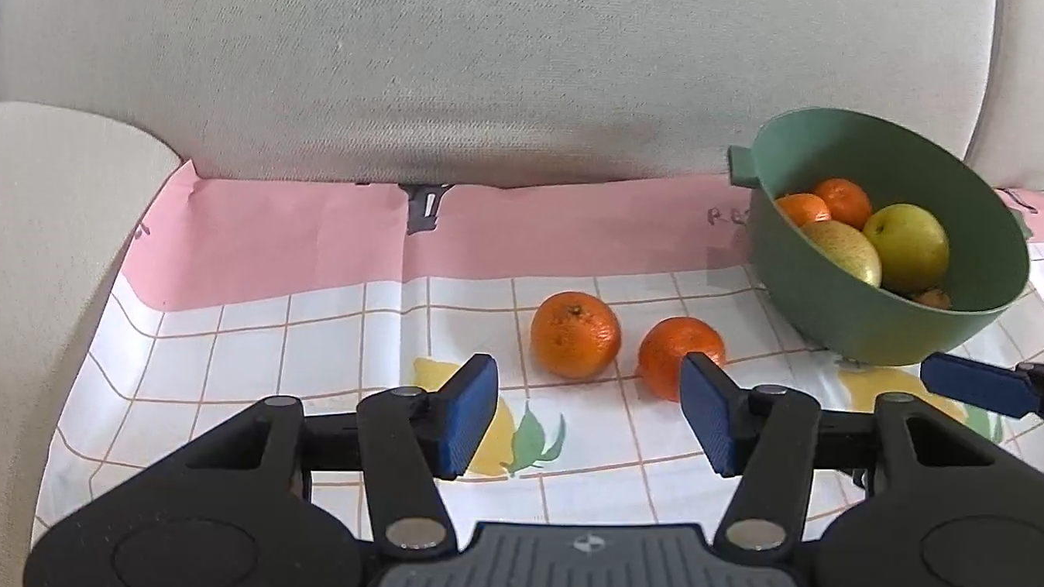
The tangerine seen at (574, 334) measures 4.5 cm across.
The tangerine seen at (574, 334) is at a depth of 27.8 cm.
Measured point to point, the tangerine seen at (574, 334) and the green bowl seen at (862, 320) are 14.9 cm apart.
